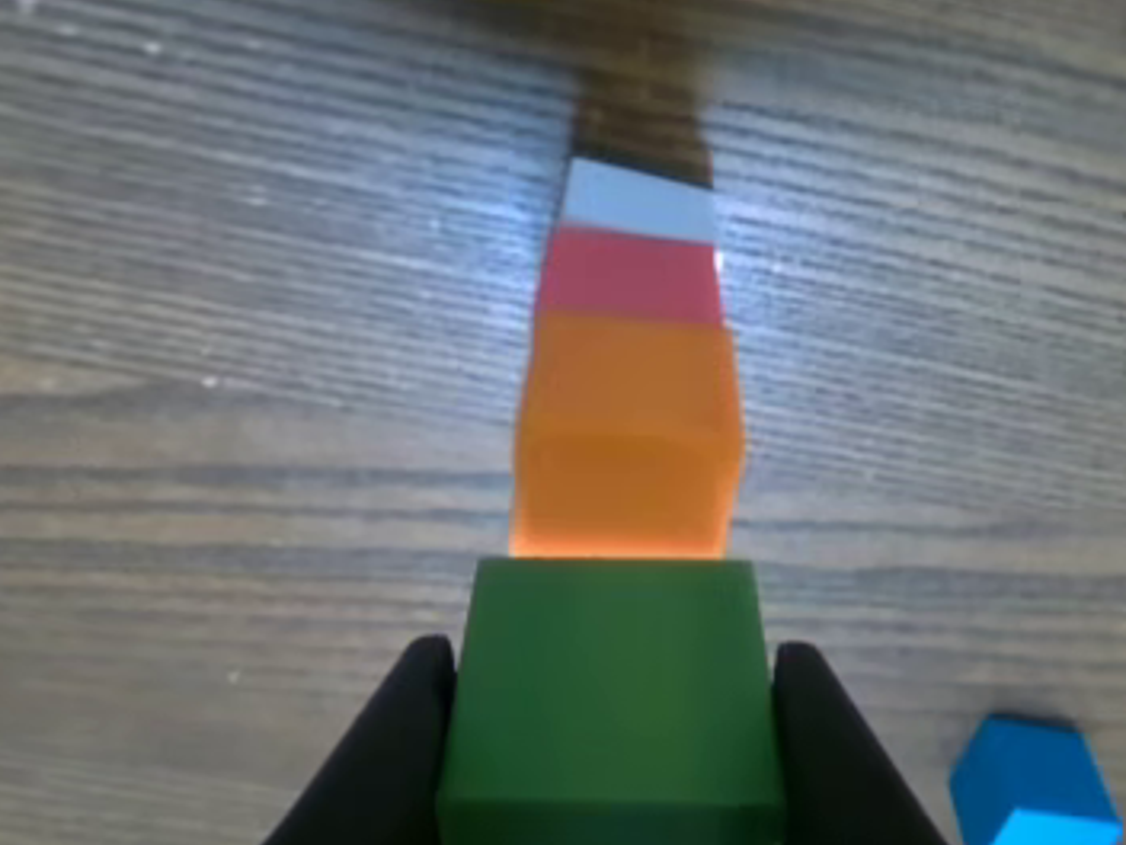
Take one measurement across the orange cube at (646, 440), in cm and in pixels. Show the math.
True span ≈ 2.6 cm
Edge pixels: (516, 434), (742, 445)
Span in pixels = √((742 − 516)² + (445 − 434)²) = 226 px
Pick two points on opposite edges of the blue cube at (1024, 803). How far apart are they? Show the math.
True span ≈ 3.6 cm
Edge pixels: (951, 794), (1116, 816)
Span in pixels = √((1116 − 951)² + (816 − 794)²) = 166 px
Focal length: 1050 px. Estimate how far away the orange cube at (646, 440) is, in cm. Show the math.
Depth = focal length × true span / span in pixels = 1050 × 2.6 / 226 = 12.1 cm
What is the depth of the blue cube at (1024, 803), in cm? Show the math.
Depth = focal length × true span / span in pixels = 1050 × 3.6 / 166 = 22.8 cm
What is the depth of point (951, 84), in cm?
17.1
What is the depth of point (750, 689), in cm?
8.4
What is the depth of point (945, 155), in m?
0.177
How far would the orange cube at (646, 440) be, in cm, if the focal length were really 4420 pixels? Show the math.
Depth = focal length × true span / span in pixels = 4420 × 2.6 / 226 = 50.8 cm
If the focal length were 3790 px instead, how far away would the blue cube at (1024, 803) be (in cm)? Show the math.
Depth = focal length × true span / span in pixels = 3790 × 3.6 / 166 = 82.2 cm
